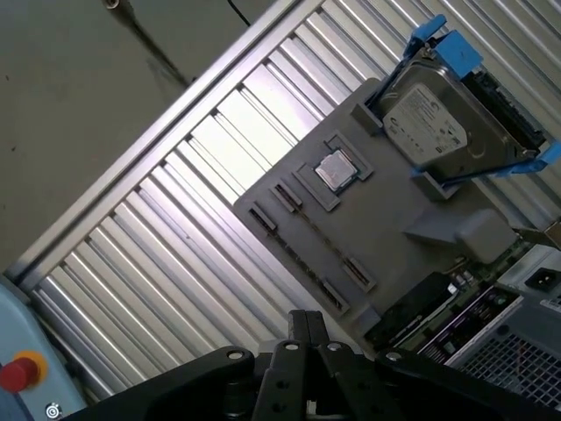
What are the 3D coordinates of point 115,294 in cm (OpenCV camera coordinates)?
(-18.4, 8.8, 38.2)

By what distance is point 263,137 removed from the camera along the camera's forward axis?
0.374m

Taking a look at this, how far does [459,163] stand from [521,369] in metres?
0.163

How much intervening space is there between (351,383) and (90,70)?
4.481 ft

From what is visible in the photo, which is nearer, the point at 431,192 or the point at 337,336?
the point at 431,192

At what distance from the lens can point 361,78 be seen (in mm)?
370

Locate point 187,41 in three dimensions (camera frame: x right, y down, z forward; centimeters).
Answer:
(-31.2, -57.4, 114.1)

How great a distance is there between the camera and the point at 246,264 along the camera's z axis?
0.377 metres

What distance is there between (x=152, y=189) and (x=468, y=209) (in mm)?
339

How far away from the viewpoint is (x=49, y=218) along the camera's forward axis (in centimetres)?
117.8

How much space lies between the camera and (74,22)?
115.6 centimetres

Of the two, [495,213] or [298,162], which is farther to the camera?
[298,162]

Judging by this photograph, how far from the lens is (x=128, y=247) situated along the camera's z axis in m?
0.381

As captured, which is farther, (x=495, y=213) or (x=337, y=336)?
(x=337, y=336)

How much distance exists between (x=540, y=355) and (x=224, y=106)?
14.04 inches

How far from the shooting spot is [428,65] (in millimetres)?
227

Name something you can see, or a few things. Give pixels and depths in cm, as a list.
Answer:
- red button (18, 372): 32.3 cm

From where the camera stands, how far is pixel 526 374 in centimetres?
24.8
